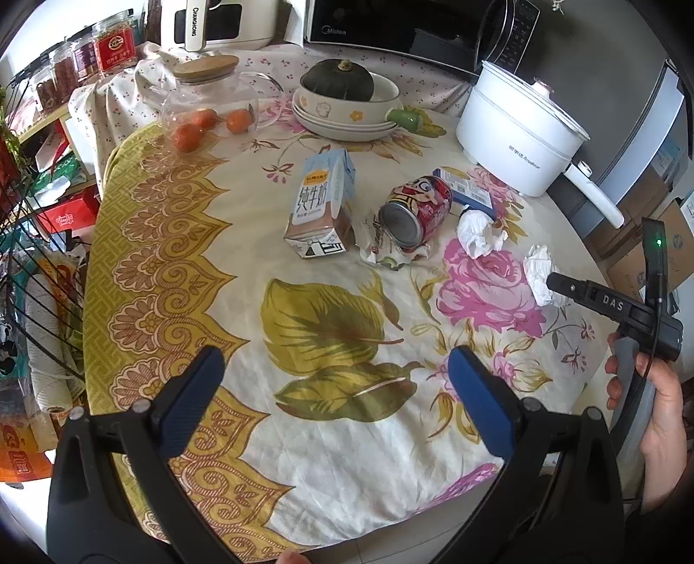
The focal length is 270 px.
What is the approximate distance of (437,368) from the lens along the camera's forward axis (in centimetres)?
21.0

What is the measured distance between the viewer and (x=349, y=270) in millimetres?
248

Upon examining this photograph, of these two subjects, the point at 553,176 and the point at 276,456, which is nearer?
the point at 276,456

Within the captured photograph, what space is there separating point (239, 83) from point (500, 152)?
0.39 meters

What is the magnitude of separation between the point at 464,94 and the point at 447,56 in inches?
5.20

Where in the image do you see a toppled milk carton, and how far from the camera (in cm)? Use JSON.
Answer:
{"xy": [321, 208], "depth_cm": 21.9}

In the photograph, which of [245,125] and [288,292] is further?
[245,125]

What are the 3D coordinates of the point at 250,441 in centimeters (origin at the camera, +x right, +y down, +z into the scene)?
(-6.2, 12.3, 15.9)

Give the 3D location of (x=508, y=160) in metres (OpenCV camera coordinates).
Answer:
(0.276, -0.179, 0.333)

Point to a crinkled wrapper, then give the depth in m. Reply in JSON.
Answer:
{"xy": [386, 256], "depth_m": 0.256}

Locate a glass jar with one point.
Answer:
[208,100]

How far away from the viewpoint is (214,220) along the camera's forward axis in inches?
9.91

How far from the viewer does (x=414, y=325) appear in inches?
9.02

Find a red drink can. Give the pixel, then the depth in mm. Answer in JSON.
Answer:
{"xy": [414, 211], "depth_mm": 229}

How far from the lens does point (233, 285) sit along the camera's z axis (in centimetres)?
22.0

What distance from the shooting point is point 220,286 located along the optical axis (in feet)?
0.71

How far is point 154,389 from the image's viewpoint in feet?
0.53

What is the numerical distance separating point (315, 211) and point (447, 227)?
6.59 inches

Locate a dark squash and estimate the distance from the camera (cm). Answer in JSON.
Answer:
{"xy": [337, 78], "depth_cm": 28.3}

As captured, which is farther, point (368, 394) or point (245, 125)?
point (245, 125)

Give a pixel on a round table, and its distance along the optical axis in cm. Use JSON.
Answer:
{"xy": [182, 269], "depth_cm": 21.8}

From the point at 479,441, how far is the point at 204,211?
352 mm

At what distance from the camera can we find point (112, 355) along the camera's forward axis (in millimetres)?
164
